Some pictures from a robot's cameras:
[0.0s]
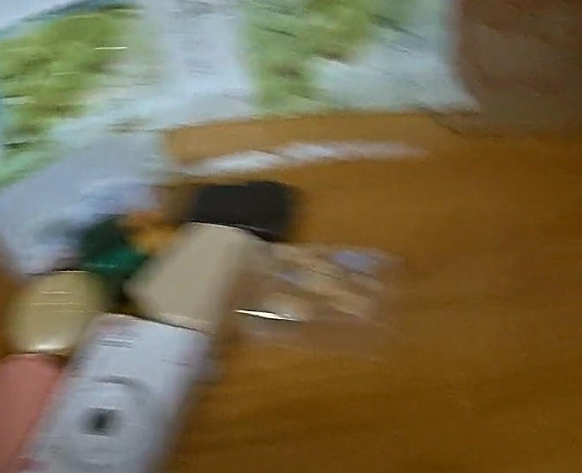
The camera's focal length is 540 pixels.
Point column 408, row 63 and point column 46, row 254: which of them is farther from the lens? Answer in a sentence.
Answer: Point column 408, row 63 is further.
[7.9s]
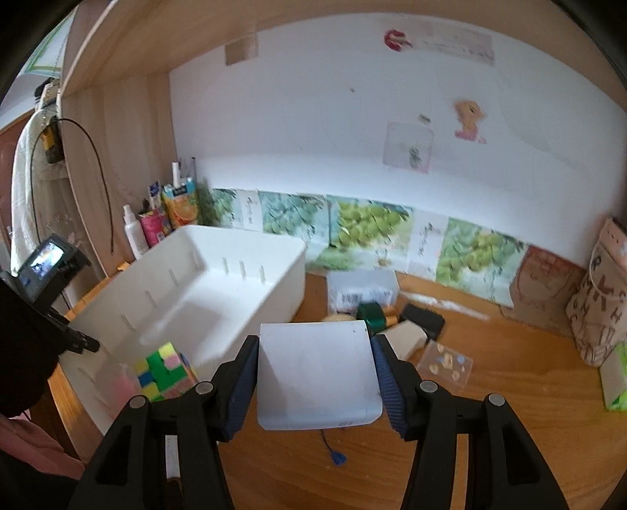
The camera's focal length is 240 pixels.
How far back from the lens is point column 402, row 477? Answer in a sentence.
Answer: The camera is 6.1 in from point column 402, row 477.
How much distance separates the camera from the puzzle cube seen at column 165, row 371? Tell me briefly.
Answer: Maybe 7.5 in.
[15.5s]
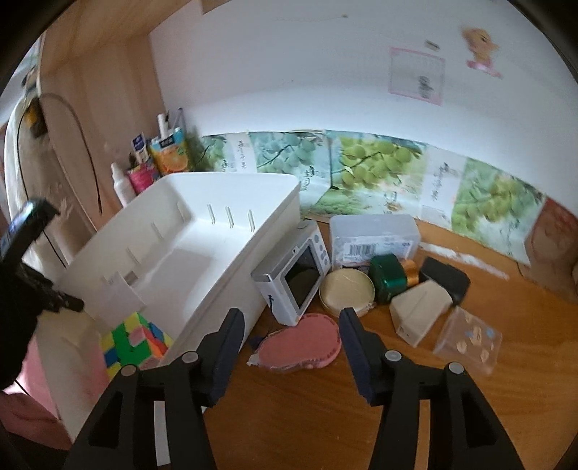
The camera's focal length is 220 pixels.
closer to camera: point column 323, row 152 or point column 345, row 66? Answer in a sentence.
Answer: That's point column 345, row 66.
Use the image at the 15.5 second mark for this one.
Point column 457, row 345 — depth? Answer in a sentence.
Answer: The camera is 5.3 in from point column 457, row 345.
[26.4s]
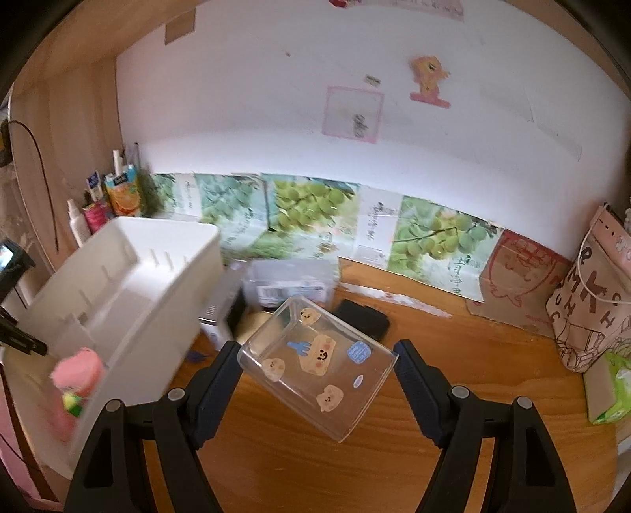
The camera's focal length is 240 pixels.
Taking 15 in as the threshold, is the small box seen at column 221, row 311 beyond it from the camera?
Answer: no
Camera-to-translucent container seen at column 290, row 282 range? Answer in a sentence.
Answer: It's about 9.6 in away.
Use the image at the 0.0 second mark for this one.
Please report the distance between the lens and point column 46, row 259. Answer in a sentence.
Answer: It's 10.6 in away.
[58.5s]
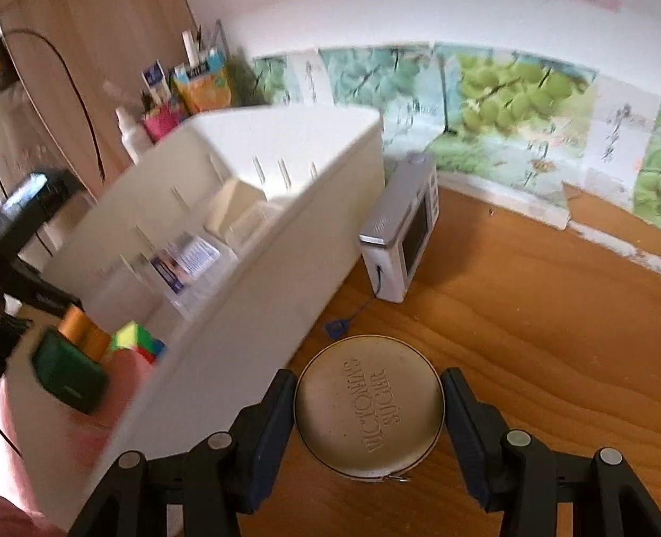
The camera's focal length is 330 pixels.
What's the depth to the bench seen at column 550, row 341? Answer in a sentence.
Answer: The depth is 6.2 in.
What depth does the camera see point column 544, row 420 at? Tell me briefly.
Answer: 5.1 in from the camera.
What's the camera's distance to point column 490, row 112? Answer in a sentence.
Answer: That's 10.7 in.
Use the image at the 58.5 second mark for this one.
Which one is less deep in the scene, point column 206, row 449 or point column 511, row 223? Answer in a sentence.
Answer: Point column 206, row 449 sits closer.
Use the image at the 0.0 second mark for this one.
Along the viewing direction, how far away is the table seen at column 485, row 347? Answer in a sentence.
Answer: The depth is 9.3 in.
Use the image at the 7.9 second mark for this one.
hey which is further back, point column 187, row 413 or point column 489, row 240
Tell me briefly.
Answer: Point column 489, row 240, by depth.
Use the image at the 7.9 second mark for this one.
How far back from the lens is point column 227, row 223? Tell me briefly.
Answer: 22.1 in or so.
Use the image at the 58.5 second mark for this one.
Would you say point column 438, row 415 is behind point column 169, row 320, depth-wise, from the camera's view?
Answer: no
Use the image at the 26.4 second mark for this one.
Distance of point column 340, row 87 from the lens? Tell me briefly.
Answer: Approximately 9.3 in.
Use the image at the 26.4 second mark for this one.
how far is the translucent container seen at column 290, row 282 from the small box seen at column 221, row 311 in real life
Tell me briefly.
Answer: Looks like 2.9 in.
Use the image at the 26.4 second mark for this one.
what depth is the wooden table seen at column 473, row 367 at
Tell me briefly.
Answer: Estimated at 8.9 in.
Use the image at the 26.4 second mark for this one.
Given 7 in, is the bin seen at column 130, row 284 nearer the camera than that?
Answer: no
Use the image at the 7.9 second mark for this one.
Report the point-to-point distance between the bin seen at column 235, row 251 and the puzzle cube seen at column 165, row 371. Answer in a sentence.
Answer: It's about 8.8 in.
